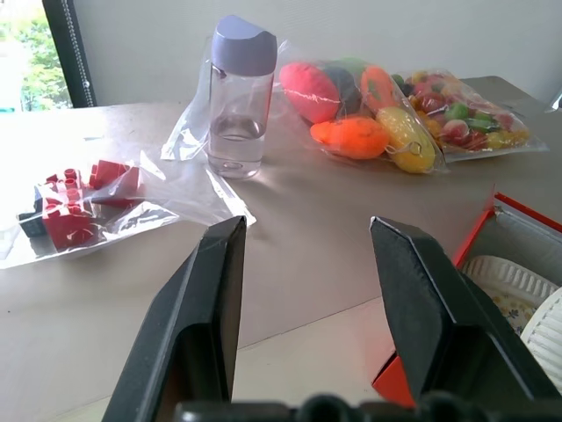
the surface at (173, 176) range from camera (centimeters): 31.5
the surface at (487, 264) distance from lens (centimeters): 24.1
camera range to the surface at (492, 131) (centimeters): 42.5
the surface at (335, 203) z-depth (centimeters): 34.0
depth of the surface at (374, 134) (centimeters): 36.9
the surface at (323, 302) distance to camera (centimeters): 26.1
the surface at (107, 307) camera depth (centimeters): 24.5
